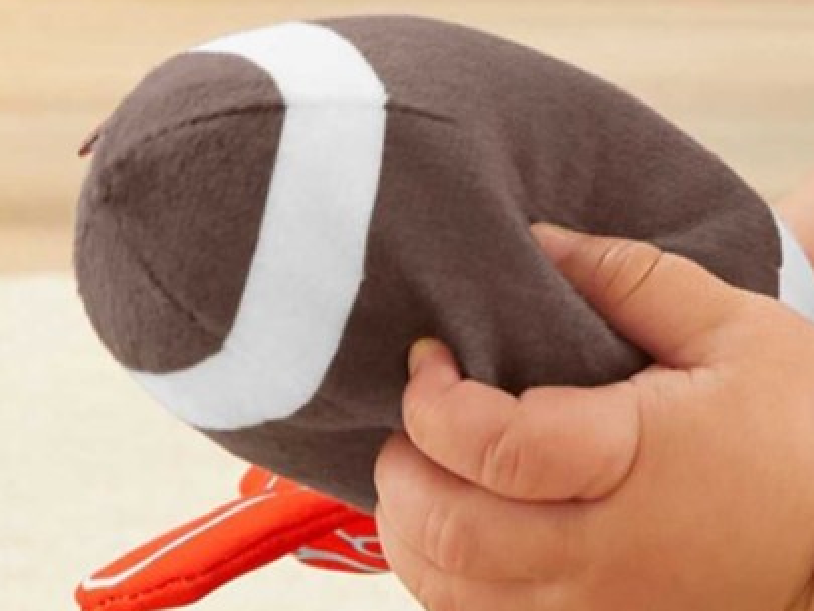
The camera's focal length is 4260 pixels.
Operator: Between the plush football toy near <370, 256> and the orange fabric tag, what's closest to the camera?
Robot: The plush football toy
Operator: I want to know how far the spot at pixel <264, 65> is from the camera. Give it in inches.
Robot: 25.7 in
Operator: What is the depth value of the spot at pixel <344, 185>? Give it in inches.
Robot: 25.6 in
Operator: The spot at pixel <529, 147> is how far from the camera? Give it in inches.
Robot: 26.7 in
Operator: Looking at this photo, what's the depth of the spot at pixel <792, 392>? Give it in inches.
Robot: 27.1 in
